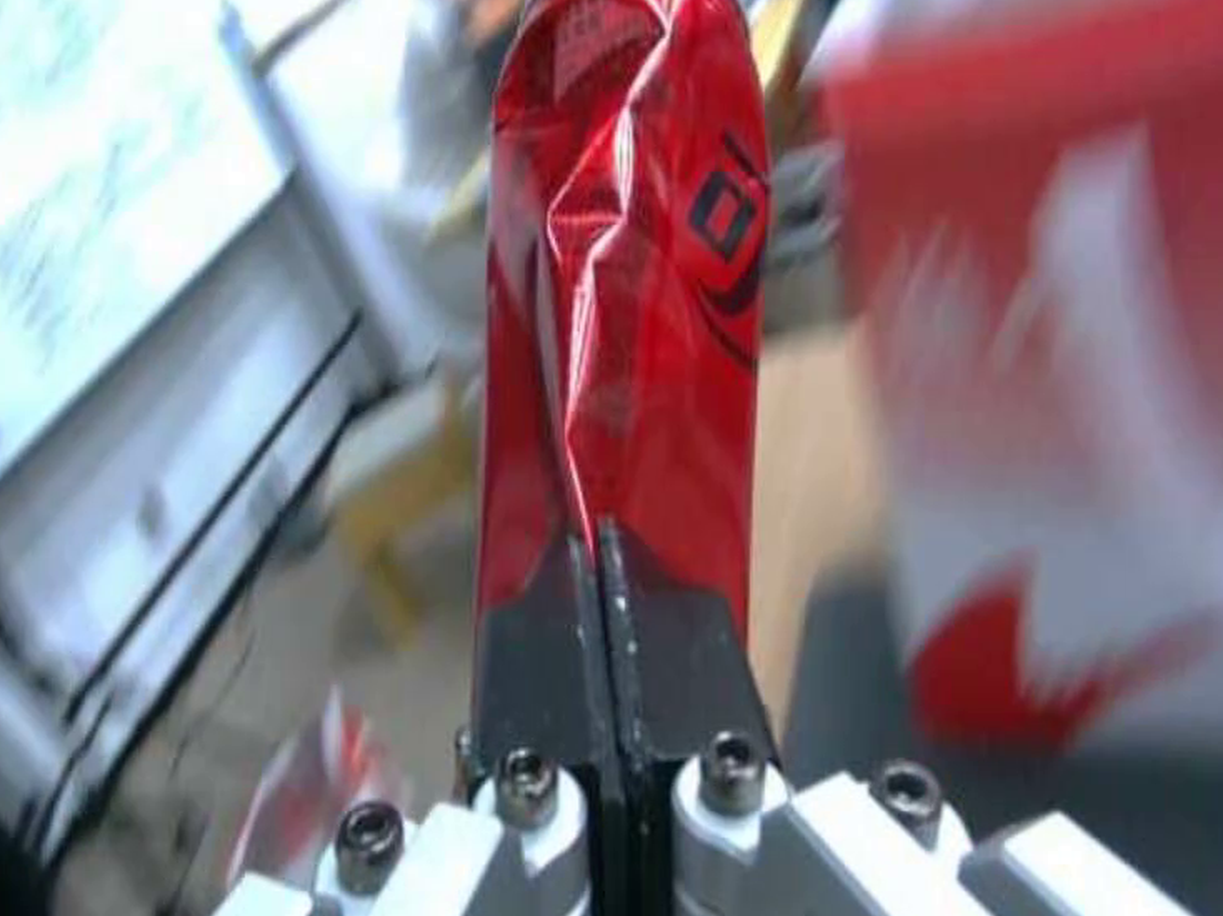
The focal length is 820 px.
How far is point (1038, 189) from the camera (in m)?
0.280
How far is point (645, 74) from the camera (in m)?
0.169
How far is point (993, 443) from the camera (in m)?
0.343
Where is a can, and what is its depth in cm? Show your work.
Location: (627, 224)
Opposite edges: (486, 277), (761, 288)
Apparent size = √((761 - 486)² + (288 - 277)²) = 275 px
Actual size ≈ 5.8 cm
Depth = focal length · actual size / apparent size = 820 · 5.8 / 275 = 17.3 cm
